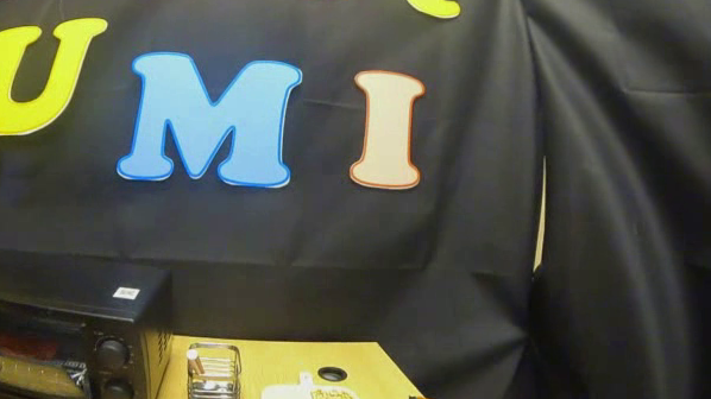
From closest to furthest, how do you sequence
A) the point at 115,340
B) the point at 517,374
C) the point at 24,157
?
the point at 115,340 → the point at 24,157 → the point at 517,374

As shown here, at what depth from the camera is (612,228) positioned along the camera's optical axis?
2.034 feet

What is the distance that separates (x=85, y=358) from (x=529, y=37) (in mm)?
1161

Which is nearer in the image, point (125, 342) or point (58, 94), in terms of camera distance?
point (125, 342)

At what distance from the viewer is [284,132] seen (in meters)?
0.704

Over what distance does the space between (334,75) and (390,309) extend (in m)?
0.556

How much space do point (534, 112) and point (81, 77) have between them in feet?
3.282

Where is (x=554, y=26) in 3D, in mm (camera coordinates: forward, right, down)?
(771, 508, -505)

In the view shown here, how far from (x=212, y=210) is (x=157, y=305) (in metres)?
0.258

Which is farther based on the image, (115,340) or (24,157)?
(24,157)

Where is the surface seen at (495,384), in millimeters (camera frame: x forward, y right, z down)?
(770, 352, 483)

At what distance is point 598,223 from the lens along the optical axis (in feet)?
2.139

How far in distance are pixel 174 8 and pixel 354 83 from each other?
42.7cm

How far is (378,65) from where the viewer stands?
29.70 inches

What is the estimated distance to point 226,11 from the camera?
0.673 meters

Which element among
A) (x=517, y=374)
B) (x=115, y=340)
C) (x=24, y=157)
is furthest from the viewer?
(x=517, y=374)

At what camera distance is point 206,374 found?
0.428 meters

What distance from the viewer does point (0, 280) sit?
0.352 metres

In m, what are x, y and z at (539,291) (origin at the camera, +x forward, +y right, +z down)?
(0.771, 0.424, 0.220)

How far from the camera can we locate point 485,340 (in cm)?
78.1

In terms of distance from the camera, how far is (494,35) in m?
0.836

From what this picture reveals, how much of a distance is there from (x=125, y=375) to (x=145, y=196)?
40.8 cm

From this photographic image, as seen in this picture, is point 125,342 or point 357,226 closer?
point 125,342
